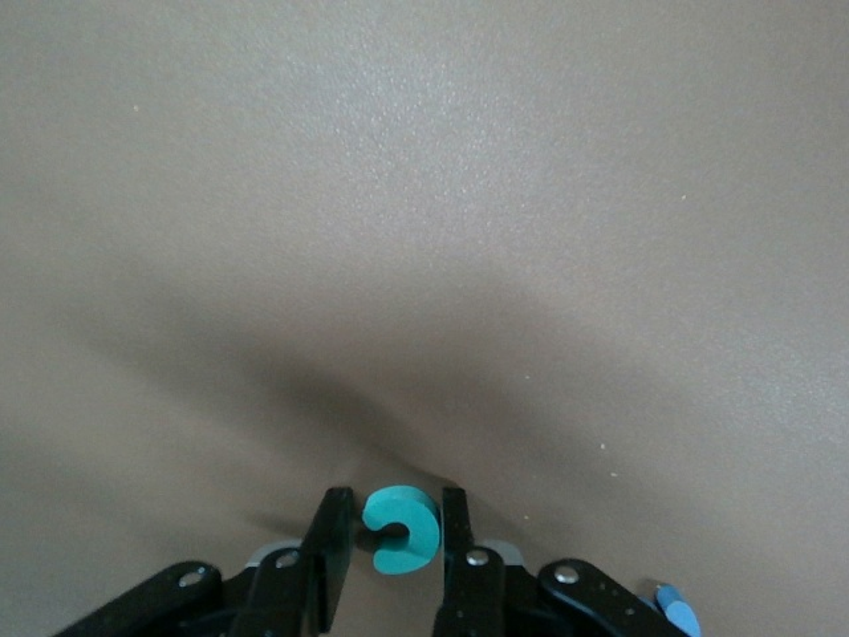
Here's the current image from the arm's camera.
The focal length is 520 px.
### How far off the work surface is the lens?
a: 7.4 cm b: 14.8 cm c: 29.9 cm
b: 14.8 cm

